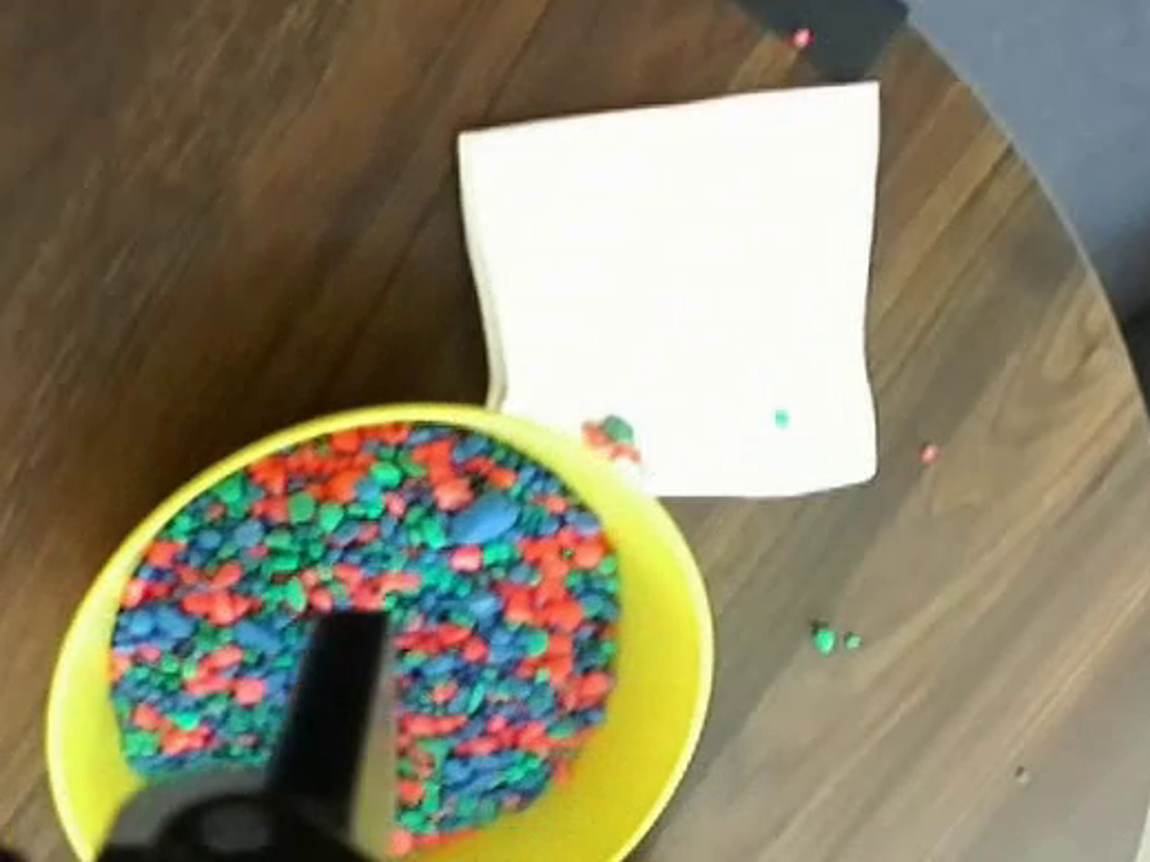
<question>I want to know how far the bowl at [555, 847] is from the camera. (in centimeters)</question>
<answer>47.3 cm</answer>
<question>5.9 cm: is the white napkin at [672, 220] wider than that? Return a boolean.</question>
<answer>True</answer>
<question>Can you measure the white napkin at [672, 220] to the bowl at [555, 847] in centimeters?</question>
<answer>18.3 cm</answer>
